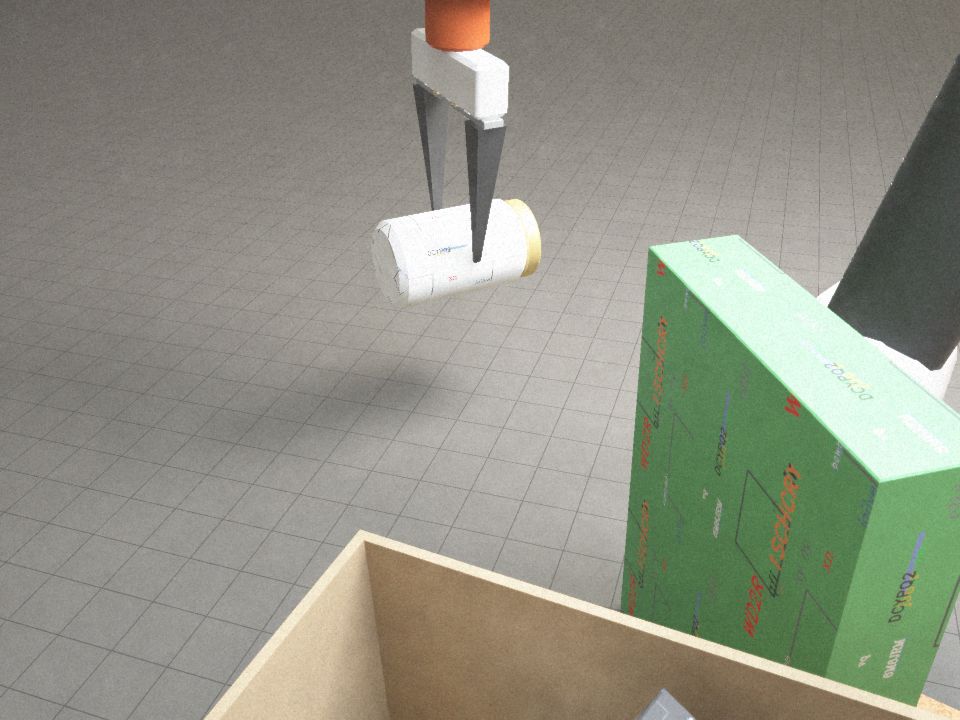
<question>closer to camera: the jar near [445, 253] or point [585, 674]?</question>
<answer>Point [585, 674]</answer>
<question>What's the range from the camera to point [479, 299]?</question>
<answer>1.057 m</answer>
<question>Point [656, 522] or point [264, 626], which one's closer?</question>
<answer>Point [656, 522]</answer>
